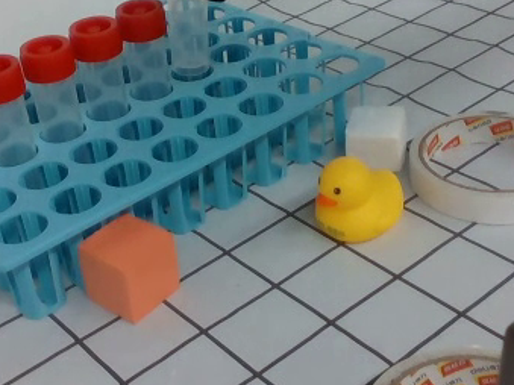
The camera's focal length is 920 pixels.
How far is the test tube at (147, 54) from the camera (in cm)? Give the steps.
Physical size ≈ 5.9 cm
Opposite edges: (138, 0), (156, 99)
Apparent size = sqrt((156 - 138)^2 + (99 - 0)^2) = 101 px
Distance from the camera = focal length * physical size / apparent size = 920 * 5.9 / 101 = 53.7 cm
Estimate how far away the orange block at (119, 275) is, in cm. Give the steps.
Physical size ≈ 5.3 cm
Opposite edges: (88, 296), (174, 239)
Apparent size = sqrt((174 - 88)^2 + (296 - 239)^2) = 103 px
Distance from the camera = focal length * physical size / apparent size = 920 * 5.3 / 103 = 47.3 cm
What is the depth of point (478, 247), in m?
0.477
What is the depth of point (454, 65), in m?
0.653
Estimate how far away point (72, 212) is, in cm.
47.6
